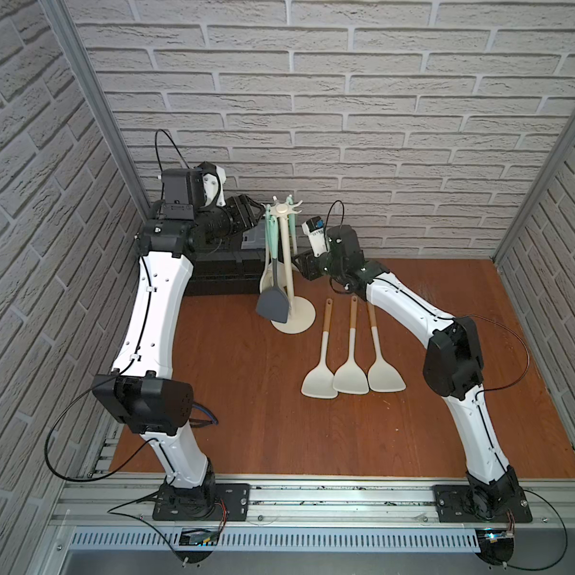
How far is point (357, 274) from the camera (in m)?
0.723
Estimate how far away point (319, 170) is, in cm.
101.6
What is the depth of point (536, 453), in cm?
83.0
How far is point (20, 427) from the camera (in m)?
0.652
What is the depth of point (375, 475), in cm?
79.8
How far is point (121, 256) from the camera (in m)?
0.990
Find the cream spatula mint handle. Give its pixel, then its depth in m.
(292, 219), 0.830 m
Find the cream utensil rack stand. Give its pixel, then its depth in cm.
(302, 316), 106.6 cm
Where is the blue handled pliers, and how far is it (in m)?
(194, 422), 0.868 m
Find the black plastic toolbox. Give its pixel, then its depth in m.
(223, 272), 1.026 m
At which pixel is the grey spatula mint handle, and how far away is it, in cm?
(273, 304), 91.6 cm
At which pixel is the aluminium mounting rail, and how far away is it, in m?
(119, 504), 0.624 m
